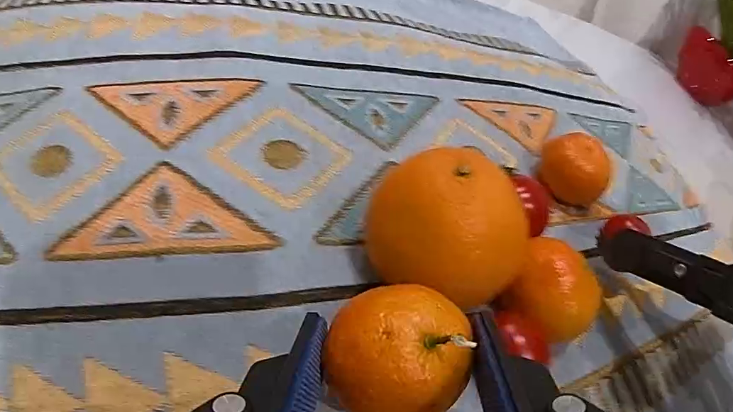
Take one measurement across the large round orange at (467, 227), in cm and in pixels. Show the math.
Actual size ≈ 5.5 cm
Endpoints: (372, 196), (525, 247)
Size in pixels = √((525 - 372)² + (247 - 196)²) = 161 px
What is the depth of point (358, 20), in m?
0.276
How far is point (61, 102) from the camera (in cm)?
15.0
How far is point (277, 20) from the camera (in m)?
0.239
